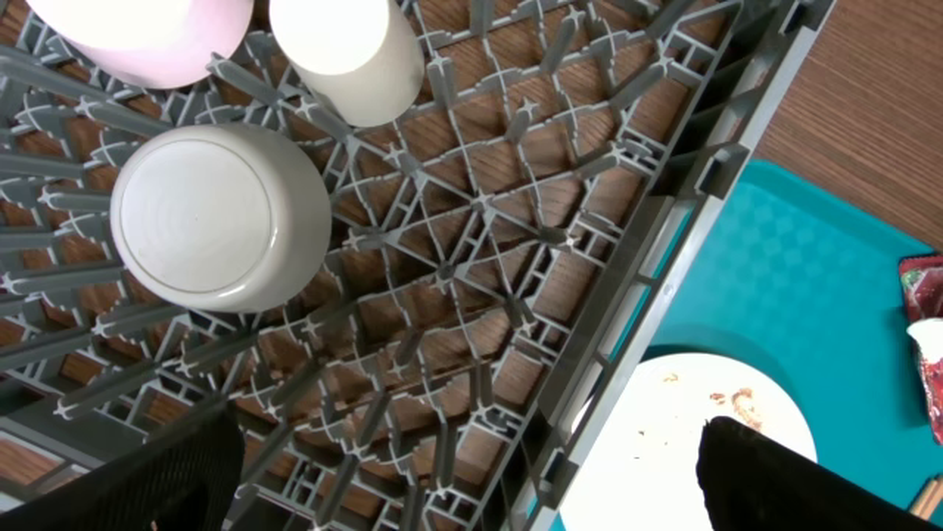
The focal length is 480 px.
### How far up or down in the gripper frame must the TCP shift to be aligned with the plate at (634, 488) (millimeters)? Positive means down.
+233

### Which way is the white bowl at (221, 204) from the fingertips, left or right, and how far (millimeters)? Use signs: + is right.
-131

### Does the plate lie left or right of the jaws?
right

### how far forward must the claw go to be level with the white bowl at (221, 204)
Give it in millimeters.
168

